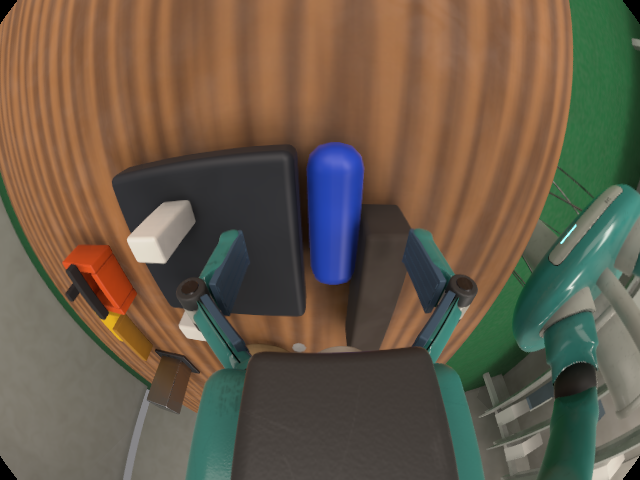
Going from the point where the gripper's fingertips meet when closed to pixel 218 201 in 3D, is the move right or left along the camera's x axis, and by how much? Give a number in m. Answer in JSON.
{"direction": "left", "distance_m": 0.082}

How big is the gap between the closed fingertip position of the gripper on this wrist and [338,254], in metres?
0.052

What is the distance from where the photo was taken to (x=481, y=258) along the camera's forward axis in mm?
246

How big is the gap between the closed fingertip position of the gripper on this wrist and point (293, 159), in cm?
6.6

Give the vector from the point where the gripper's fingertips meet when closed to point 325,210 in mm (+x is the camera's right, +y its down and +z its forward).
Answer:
(0, -24, 28)

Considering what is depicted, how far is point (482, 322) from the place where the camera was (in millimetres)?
1822

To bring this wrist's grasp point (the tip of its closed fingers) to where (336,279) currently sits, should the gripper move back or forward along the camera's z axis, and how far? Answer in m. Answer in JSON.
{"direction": "forward", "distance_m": 0.066}

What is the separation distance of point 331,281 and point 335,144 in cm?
11.6

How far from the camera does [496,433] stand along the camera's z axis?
2562mm

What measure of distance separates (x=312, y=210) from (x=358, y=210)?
3.4 centimetres

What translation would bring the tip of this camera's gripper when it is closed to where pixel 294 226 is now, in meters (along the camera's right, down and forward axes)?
(-0.024, -0.014, 0.045)

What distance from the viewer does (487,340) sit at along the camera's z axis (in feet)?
6.860

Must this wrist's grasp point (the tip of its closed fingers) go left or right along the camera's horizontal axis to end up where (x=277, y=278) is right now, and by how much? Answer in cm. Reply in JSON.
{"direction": "left", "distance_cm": 4.3}

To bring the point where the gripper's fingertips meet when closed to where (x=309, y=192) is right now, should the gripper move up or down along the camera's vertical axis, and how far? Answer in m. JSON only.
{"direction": "up", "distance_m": 0.038}

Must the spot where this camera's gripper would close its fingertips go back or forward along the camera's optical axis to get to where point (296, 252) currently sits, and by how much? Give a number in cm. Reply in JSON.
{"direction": "forward", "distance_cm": 6.0}

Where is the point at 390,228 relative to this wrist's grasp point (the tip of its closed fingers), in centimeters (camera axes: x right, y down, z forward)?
(4.9, -1.2, 3.3)

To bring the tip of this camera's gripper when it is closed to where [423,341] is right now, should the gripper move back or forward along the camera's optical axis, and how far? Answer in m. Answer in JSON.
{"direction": "back", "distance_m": 0.065}

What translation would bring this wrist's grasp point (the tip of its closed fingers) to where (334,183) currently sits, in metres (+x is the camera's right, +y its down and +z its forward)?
(0.006, -0.041, 0.015)

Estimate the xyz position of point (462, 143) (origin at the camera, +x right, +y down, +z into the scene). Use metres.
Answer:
(0.127, -0.086, 0.168)

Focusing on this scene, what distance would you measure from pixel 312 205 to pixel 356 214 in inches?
1.32
